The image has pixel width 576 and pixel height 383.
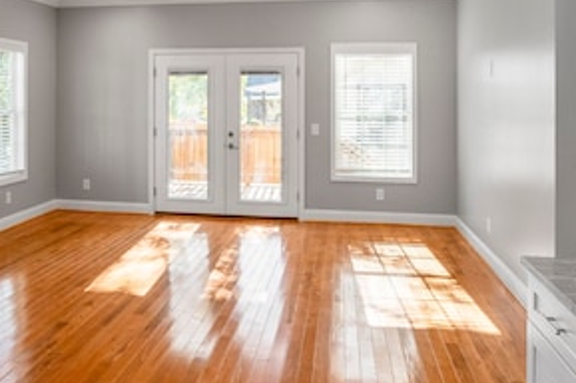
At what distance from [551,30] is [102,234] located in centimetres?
465

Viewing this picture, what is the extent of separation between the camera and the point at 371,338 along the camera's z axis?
13.0ft

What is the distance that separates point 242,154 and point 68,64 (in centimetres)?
248

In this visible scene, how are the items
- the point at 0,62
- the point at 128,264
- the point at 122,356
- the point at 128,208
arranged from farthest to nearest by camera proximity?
the point at 128,208, the point at 0,62, the point at 128,264, the point at 122,356

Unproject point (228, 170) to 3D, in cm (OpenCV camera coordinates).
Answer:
(-74, -26, 771)

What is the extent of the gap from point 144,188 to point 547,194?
16.1 feet

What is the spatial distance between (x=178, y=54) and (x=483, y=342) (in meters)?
5.04

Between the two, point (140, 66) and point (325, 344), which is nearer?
point (325, 344)

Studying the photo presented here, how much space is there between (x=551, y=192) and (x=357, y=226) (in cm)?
335

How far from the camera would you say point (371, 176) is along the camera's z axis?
24.9ft

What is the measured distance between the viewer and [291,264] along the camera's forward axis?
5673 millimetres

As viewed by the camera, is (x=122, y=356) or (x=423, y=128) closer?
(x=122, y=356)

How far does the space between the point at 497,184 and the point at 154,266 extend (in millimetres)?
2984

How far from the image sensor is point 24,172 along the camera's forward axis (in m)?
7.13

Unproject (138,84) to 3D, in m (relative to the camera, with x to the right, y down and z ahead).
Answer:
(-1.85, -1.32, 7.66)

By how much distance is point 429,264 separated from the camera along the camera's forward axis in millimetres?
5794

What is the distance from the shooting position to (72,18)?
767cm

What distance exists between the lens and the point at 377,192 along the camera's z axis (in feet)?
24.9

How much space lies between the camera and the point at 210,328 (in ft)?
13.2

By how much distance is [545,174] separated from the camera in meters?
4.33

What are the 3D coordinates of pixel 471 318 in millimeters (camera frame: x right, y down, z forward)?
(1183, 819, 4419)

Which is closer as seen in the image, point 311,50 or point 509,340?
point 509,340

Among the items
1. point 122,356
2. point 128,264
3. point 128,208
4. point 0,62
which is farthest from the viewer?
point 128,208
